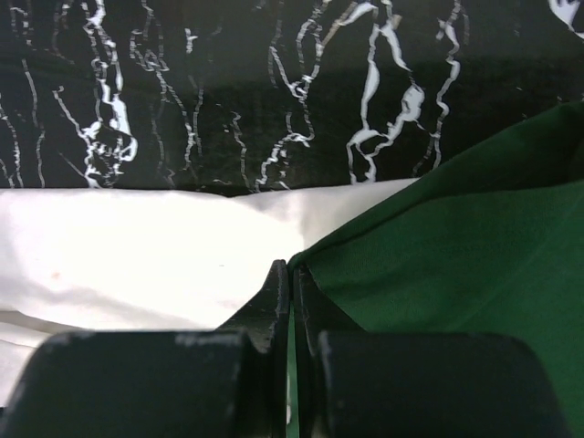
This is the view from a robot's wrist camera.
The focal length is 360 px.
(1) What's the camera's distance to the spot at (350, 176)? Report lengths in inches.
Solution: 9.4 in
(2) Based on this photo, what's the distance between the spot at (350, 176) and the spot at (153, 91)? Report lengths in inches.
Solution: 6.4 in
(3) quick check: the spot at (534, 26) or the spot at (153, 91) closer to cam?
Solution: the spot at (534, 26)
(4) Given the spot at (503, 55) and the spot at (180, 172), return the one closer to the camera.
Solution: the spot at (503, 55)
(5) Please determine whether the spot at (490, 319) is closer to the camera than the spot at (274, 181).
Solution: yes
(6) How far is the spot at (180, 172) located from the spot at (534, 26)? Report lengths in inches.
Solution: 9.6 in
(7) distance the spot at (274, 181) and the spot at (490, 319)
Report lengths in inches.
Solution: 6.4 in
